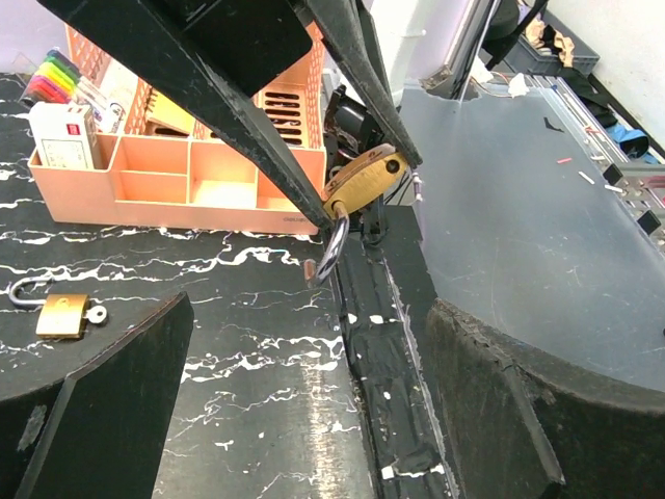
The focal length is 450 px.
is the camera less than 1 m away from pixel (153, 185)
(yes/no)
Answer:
yes
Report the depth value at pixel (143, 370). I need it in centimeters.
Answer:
10.7 cm from the camera.
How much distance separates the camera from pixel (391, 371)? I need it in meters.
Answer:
Approximately 0.487 m.
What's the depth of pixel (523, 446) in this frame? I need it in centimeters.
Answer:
About 8.2 cm from the camera.
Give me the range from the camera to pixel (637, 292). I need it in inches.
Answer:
Maybe 24.8 in.
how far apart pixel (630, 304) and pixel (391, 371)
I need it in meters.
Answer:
0.363 m
